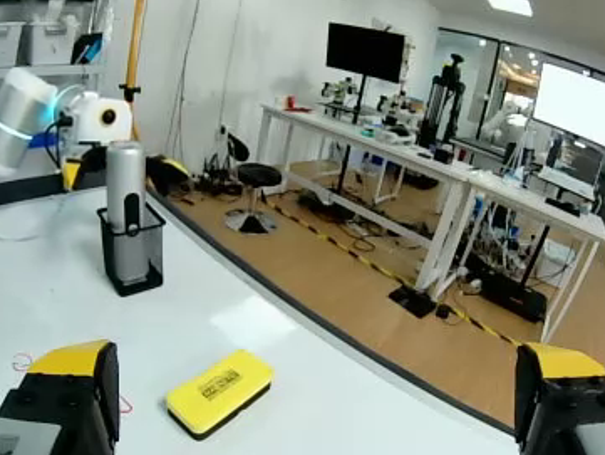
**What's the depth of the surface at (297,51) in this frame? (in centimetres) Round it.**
About 317cm.

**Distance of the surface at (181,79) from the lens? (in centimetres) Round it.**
About 246cm.

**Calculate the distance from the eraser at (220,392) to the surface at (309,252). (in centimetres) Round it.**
About 193cm.

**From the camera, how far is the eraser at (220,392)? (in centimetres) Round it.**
About 30cm.

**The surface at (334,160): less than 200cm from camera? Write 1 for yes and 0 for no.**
0

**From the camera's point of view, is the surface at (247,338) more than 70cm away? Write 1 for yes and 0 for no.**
0

